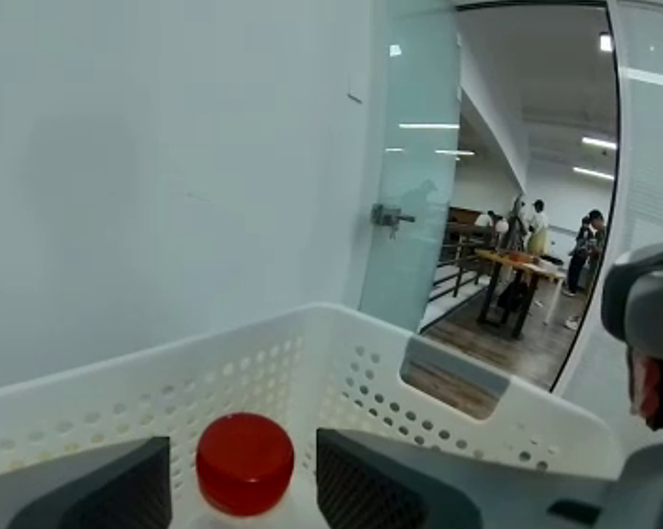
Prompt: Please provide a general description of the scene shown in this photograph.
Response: A perforated white basket holding a rounded red object is seen close up, with dark gripper fingers at the lower edge of the view. Behind it are a pale wall and an open glass door, through which several people can be seen near a table in a brightly lit room.

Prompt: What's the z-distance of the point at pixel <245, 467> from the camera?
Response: 7.2 cm

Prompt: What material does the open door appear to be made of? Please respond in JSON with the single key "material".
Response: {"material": "glass"}

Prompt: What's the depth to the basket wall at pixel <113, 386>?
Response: 12.0 cm

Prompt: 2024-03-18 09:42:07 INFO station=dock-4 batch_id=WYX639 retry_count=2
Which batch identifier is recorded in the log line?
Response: The recorded batch identifier is WYX639.

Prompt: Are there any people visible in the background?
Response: Yes, there are.

